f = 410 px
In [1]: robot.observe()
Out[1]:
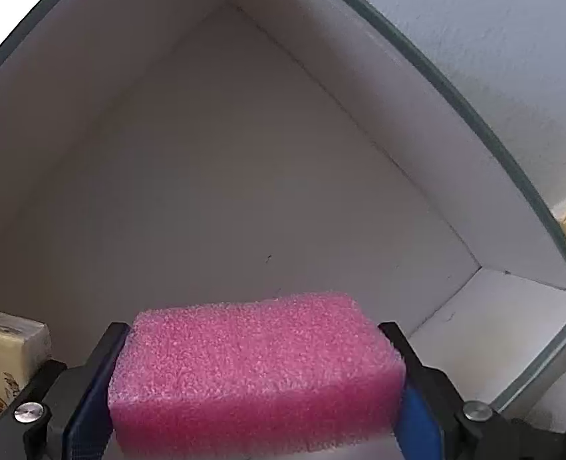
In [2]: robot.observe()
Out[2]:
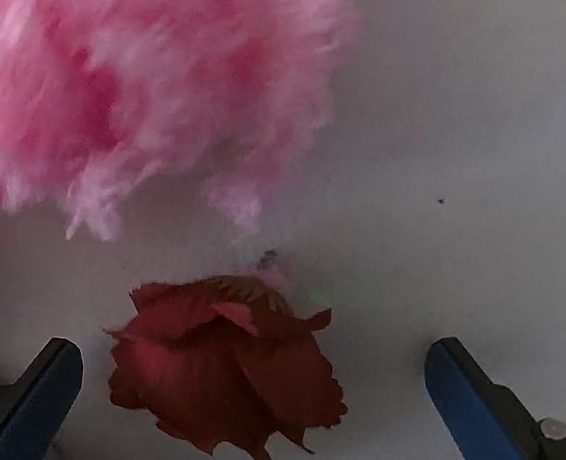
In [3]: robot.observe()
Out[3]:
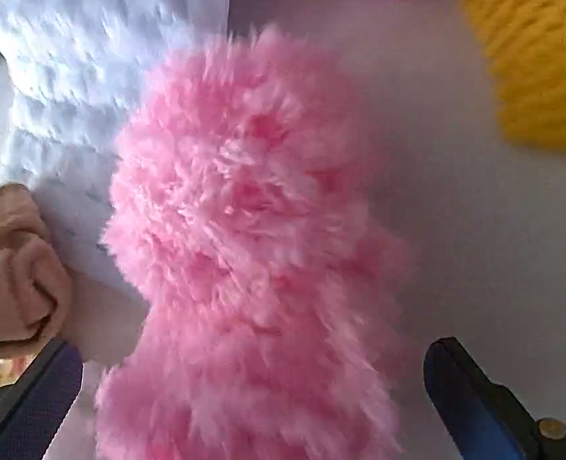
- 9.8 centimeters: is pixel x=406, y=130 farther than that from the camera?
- yep
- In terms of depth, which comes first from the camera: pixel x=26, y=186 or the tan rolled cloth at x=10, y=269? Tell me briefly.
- The nearer one is the tan rolled cloth at x=10, y=269.
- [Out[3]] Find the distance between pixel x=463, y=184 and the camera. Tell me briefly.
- Looks like 12.5 centimeters.
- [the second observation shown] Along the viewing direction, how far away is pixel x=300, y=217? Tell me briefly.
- About 10.7 centimeters.
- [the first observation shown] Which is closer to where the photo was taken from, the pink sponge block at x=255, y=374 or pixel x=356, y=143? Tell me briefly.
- The pink sponge block at x=255, y=374.
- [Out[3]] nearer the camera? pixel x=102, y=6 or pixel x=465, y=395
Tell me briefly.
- Should be pixel x=465, y=395.
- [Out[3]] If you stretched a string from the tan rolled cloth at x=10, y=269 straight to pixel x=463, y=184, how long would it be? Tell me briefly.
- My estimate is 17.2 centimeters.
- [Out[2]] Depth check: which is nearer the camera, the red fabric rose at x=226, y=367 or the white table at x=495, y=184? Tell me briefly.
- The red fabric rose is the nearer one.
